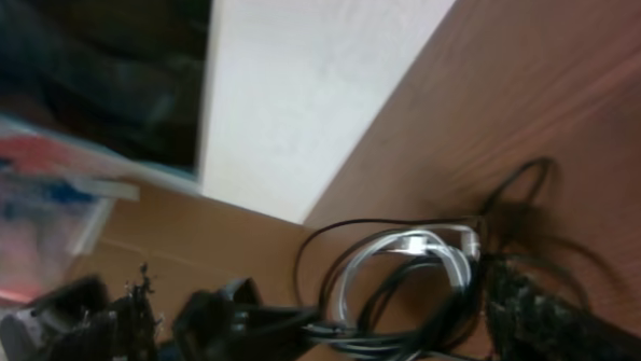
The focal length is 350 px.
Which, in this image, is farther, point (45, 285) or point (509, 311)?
point (45, 285)

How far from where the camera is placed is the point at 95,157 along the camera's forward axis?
1.070 metres

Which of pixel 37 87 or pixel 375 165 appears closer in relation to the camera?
pixel 375 165

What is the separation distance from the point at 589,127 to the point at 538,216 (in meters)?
0.070

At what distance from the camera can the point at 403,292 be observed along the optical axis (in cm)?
40.9

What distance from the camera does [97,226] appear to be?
3.195ft

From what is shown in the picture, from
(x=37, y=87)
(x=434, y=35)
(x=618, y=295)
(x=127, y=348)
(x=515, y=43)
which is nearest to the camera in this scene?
(x=127, y=348)

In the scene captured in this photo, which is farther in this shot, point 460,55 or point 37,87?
point 37,87

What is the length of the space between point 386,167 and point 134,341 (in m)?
0.527

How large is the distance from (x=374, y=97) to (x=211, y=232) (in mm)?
673

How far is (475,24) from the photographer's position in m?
0.445

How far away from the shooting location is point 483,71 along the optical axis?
0.398m

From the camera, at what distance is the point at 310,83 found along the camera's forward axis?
704 mm

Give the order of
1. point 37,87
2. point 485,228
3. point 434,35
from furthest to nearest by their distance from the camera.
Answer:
point 37,87 > point 434,35 > point 485,228

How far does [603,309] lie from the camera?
7.99 inches

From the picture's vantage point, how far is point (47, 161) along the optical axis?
1.010 meters

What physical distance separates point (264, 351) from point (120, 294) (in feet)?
2.752

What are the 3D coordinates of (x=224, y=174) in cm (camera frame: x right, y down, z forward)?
(-28.3, -1.9, 102.1)

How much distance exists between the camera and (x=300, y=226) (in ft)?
3.899

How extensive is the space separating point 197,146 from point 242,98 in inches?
11.76

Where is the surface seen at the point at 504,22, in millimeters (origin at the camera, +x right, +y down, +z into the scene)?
(201, -173, 387)

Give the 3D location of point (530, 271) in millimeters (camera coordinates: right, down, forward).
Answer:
(153, 66, 257)

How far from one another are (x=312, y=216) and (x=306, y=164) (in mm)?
170
